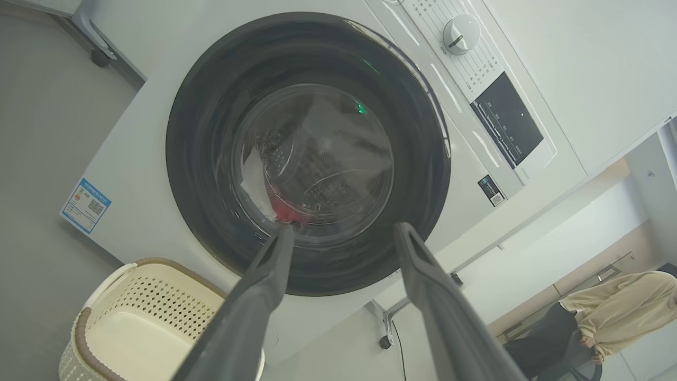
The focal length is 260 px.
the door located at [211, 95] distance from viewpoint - 31.7 cm.
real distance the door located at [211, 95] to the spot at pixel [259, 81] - 6.2 cm.
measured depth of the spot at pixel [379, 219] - 41.1 cm.
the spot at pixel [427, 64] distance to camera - 32.1 cm.
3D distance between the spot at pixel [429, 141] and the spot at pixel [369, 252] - 19.4 cm.
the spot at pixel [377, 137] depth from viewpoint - 39.4 cm.
